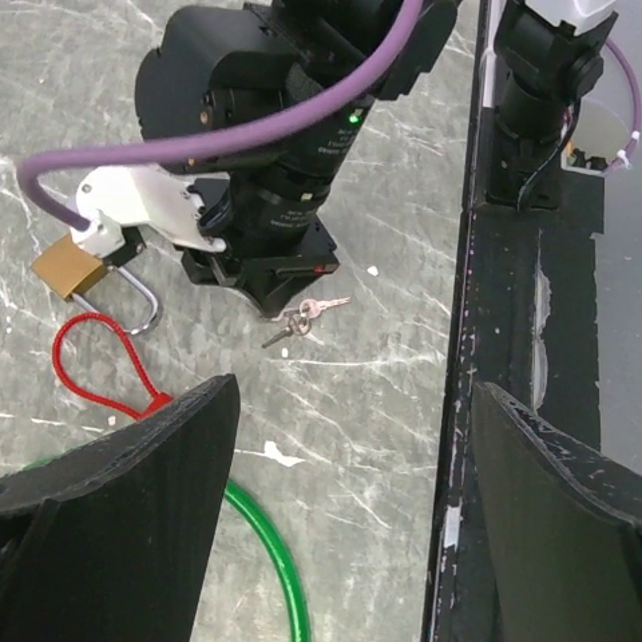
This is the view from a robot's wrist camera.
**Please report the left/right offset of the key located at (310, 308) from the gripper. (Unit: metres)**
left 0.054 meters

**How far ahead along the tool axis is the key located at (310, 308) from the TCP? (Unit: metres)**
0.240 meters

